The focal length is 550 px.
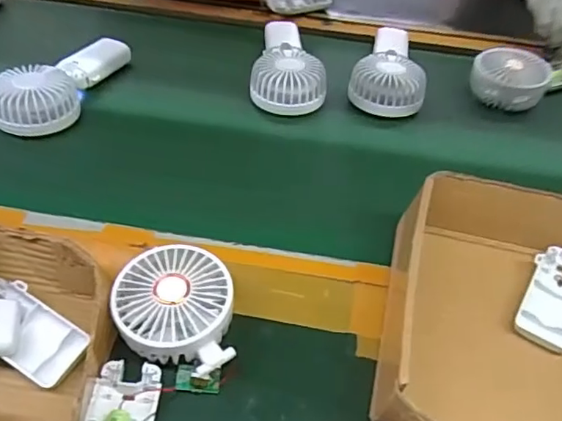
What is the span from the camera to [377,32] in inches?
28.88

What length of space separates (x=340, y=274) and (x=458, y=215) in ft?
0.366

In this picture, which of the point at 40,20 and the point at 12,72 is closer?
the point at 12,72

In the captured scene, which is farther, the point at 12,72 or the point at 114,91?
the point at 114,91

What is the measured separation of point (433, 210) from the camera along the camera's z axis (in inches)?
18.12

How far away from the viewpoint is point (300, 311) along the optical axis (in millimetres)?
443

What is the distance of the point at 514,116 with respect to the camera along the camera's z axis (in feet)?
2.194

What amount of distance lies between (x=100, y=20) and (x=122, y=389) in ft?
1.803

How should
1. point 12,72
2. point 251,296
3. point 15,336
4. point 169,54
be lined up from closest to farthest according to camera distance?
point 15,336, point 251,296, point 12,72, point 169,54

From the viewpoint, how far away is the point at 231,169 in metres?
0.577

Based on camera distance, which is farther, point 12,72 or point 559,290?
point 12,72

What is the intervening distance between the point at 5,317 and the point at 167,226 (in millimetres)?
194

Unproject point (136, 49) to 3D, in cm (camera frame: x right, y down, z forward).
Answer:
(-18.8, -21.0, 71.7)

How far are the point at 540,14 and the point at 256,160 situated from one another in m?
0.426

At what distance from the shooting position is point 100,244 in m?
0.474

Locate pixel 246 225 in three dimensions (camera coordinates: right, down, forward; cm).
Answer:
(-3.6, 1.6, 57.8)

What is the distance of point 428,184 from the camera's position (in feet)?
1.477

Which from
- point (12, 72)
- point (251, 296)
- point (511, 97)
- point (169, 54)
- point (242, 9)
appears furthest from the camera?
point (242, 9)

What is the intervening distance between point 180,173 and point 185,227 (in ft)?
0.190

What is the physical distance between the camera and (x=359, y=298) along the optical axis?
454 mm

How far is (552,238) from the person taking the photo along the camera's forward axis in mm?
469

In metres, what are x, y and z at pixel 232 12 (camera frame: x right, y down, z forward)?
(-0.070, -0.284, 0.788)

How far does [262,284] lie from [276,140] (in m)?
0.194
